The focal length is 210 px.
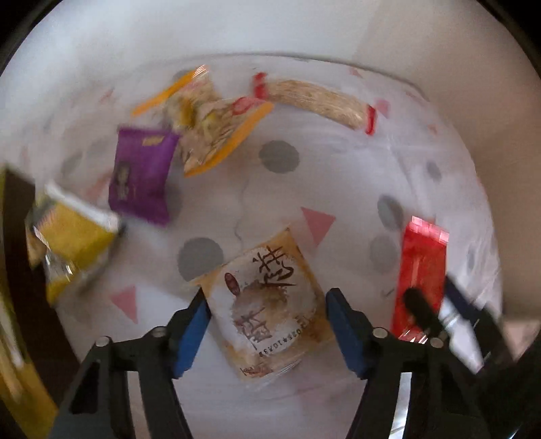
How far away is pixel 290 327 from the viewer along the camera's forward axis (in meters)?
0.10

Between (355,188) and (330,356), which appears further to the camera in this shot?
(355,188)

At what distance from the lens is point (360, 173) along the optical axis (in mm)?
138

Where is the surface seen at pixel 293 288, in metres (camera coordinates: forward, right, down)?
(0.106, 0.013, 0.029)

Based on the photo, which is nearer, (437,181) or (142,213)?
(142,213)

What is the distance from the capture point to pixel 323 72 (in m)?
0.17

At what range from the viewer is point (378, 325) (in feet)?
0.38

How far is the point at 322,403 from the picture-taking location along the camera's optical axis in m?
0.10

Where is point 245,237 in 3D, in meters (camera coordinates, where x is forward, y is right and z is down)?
(0.117, -0.014, 0.002)

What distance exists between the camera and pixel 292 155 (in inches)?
5.28

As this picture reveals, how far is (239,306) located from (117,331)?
3.30 inches

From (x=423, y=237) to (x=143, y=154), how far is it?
7.65 inches

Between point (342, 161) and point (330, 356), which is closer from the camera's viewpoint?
point (330, 356)

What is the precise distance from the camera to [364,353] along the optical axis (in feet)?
0.20

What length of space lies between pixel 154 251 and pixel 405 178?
194 mm

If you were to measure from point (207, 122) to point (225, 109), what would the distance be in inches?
0.55

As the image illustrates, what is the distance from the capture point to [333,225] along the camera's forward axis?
0.13m

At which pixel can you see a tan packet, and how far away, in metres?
(271, 311), 0.102 metres
